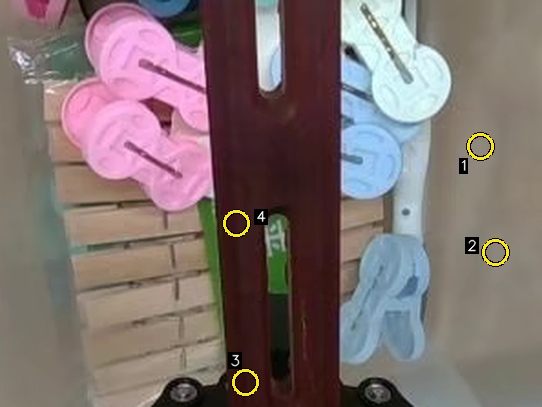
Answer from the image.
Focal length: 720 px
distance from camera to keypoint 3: 124 millimetres
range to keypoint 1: 316 millimetres
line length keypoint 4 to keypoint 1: 227 millimetres
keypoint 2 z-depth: 333 millimetres
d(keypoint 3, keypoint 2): 235 millimetres
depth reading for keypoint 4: 113 millimetres
